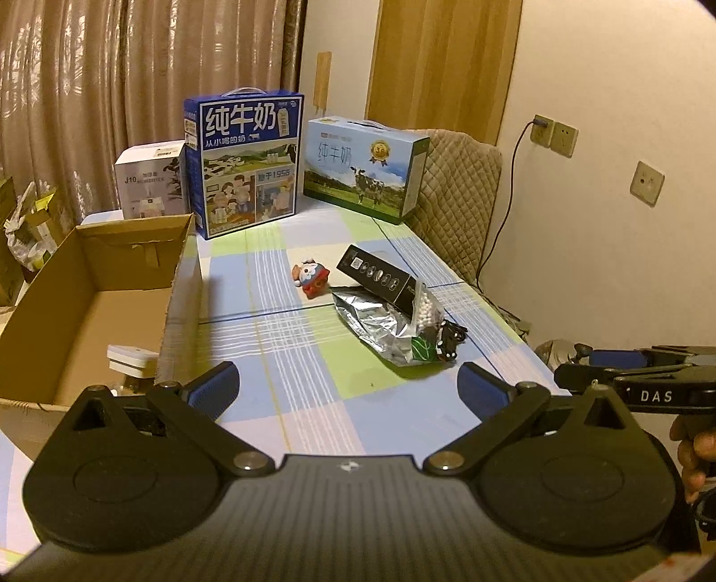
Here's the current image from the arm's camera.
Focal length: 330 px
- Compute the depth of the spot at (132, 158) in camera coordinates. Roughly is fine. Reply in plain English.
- Roughly 50 cm.
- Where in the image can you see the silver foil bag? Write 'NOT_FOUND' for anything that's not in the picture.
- (381, 325)
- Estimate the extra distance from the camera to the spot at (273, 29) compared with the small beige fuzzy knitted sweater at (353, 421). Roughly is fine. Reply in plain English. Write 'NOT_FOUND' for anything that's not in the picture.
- NOT_FOUND
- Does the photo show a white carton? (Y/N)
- Y.
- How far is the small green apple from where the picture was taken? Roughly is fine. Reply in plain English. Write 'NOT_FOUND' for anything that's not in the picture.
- NOT_FOUND
